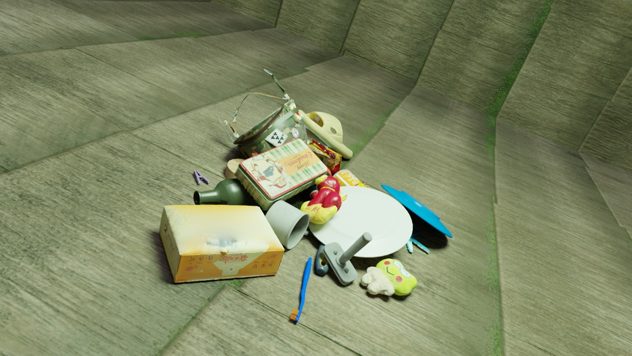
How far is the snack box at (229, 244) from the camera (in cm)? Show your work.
Opposite edges: (162, 245), (277, 237)
Actual size ≈ 21.3 cm
Size in the image = √((277 - 162)² + (245 - 237)²) = 115 px
Focal length ≈ 450 px
Depth = focal length × actual size / size in the image = 450 × 21.3 / 115 = 83.3 cm
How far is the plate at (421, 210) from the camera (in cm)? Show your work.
Opposite edges: (381, 184), (452, 236)
Actual size ≈ 22.9 cm
Size in the image = √((452 - 381)² + (236 - 184)²) = 88 px
Depth = focal length × actual size / size in the image = 450 × 22.9 / 88 = 117.1 cm
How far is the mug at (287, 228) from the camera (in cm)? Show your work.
Opposite edges: (266, 212), (302, 237)
Actual size ≈ 9.2 cm
Size in the image = √((302 - 266)² + (237 - 212)²) = 44 px
Depth = focal length × actual size / size in the image = 450 × 9.2 / 44 = 94.1 cm
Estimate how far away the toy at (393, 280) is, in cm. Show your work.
Opposite edges: (360, 281), (417, 281)
Actual size ≈ 11.6 cm
Size in the image = 417 - 360 = 57 px
Depth = focal length × actual size / size in the image = 450 × 11.6 / 57 = 91.6 cm
